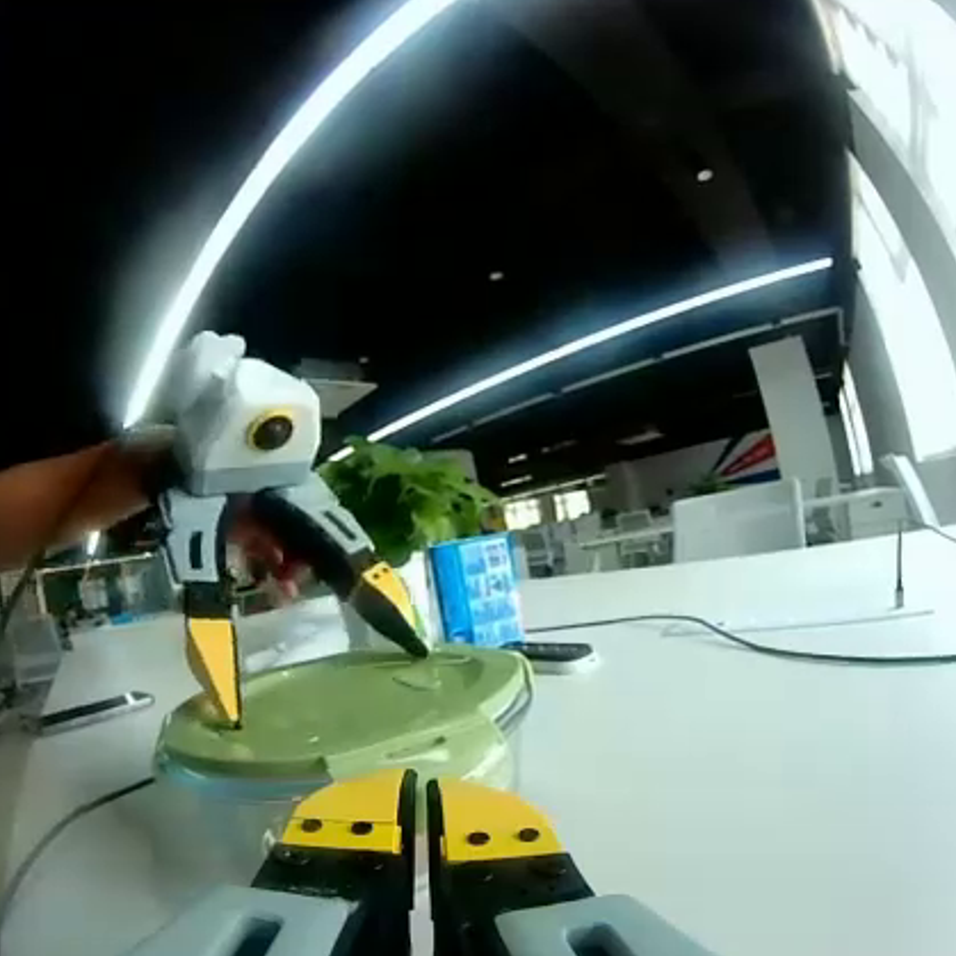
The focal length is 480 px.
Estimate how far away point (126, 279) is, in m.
2.134
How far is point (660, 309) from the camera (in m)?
3.280
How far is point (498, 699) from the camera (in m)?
0.162
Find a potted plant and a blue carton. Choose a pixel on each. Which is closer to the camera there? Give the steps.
Potted plant: at (407, 498), depth ≈ 66.8 cm
Blue carton: at (473, 585), depth ≈ 56.3 cm
Compare the depths: 56.3 < 66.8
Answer: blue carton
